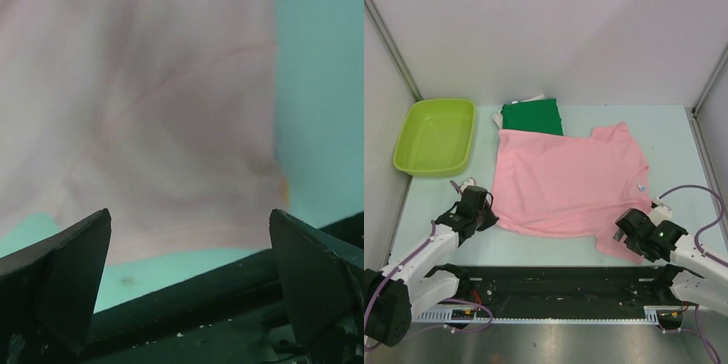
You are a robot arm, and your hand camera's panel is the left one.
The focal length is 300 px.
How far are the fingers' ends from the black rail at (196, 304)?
4.5 in
